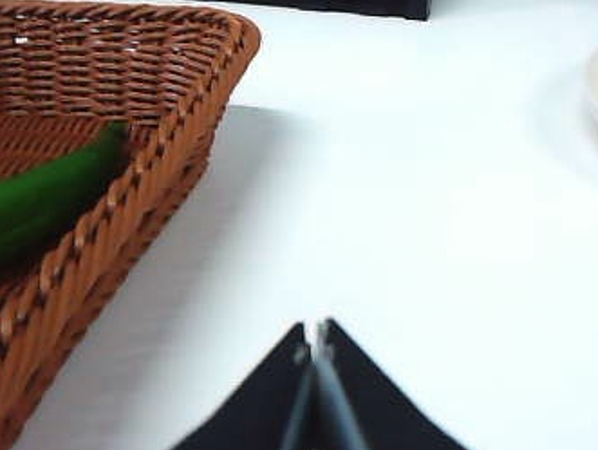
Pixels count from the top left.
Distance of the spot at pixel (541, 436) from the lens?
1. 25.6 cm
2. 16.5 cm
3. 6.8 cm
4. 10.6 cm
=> 1.
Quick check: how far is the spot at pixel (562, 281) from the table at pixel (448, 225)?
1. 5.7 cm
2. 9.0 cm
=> 1.
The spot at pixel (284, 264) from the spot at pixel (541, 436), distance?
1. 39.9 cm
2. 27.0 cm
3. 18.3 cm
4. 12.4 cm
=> 4.
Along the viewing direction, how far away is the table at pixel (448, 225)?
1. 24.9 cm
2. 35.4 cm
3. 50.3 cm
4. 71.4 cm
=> 2.
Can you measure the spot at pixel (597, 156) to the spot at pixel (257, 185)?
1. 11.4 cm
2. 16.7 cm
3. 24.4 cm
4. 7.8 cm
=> 2.
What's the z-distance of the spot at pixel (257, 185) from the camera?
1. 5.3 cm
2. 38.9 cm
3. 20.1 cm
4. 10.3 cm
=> 2.
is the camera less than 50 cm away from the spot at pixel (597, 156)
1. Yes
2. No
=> 1.
